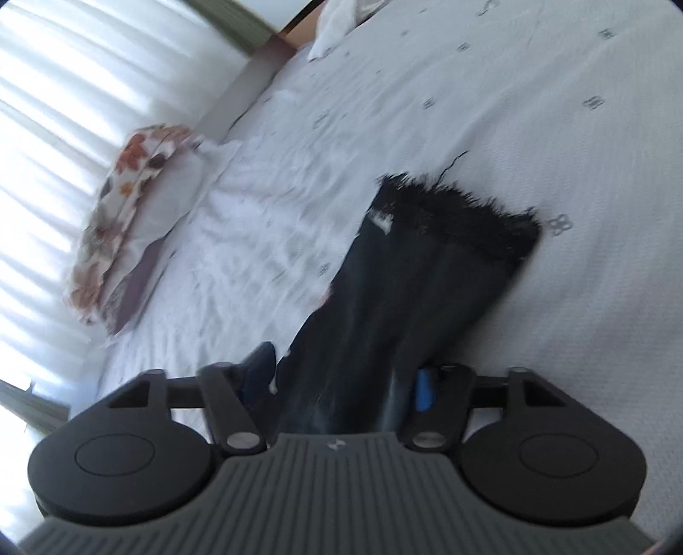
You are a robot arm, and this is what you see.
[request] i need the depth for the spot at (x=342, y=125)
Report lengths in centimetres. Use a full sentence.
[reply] The distance between the lens and the spot at (x=342, y=125) is 34.1 cm.
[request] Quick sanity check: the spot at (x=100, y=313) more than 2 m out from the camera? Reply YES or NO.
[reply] NO
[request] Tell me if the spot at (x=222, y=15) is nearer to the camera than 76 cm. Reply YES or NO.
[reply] NO
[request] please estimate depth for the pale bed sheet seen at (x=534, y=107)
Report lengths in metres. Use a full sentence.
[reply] From the viewpoint of this photo, the pale bed sheet seen at (x=534, y=107) is 0.146 m away.
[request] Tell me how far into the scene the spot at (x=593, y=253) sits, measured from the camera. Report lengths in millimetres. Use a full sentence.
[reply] The distance from the camera to the spot at (x=593, y=253) is 97 mm.
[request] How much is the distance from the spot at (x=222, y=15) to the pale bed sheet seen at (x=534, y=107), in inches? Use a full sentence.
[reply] The direct distance between the spot at (x=222, y=15) and the pale bed sheet seen at (x=534, y=107) works out to 59.8 in.
